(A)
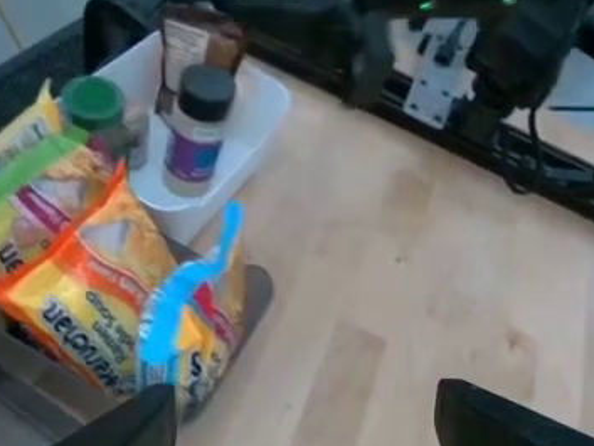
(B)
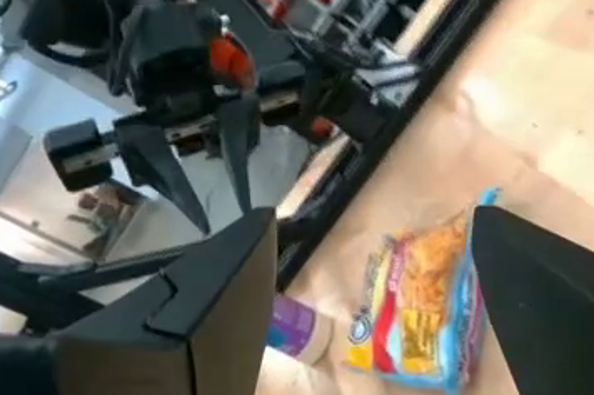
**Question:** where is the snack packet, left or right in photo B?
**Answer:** right

